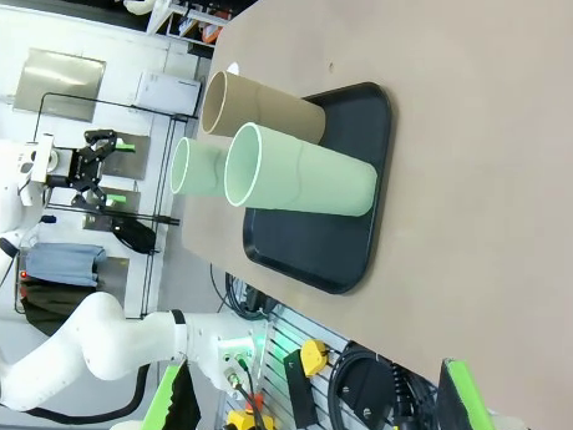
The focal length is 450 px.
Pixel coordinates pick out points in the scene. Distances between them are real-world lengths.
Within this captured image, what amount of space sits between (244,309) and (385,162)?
61.4cm

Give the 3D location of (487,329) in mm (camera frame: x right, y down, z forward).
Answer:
(175, 98, 357)

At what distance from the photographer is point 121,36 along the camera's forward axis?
3886mm

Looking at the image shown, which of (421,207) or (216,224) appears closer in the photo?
(421,207)

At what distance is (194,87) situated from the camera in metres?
4.148

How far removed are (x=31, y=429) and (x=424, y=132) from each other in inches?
197.53

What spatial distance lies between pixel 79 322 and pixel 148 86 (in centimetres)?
352.9

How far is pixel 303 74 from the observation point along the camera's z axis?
71.2 cm

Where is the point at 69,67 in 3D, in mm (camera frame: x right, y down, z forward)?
(-2010, -1378, 3710)

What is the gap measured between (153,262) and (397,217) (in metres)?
4.089

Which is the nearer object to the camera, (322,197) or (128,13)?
(322,197)

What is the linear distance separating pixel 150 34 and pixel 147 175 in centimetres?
131.8

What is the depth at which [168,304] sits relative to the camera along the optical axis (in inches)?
163.69

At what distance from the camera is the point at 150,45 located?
4016mm

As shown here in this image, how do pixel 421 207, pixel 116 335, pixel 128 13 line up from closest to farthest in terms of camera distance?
1. pixel 421 207
2. pixel 116 335
3. pixel 128 13

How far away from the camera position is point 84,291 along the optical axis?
3824mm

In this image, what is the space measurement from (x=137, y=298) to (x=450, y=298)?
13.977ft

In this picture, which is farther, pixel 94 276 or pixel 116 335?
pixel 94 276

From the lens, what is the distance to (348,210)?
50.9 cm

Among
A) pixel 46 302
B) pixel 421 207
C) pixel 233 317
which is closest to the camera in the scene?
pixel 421 207

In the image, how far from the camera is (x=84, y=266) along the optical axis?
12.600 ft

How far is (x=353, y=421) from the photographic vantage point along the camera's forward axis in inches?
27.41

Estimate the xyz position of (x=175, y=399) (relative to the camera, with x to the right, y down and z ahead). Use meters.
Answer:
(-0.033, 0.052, 0.120)
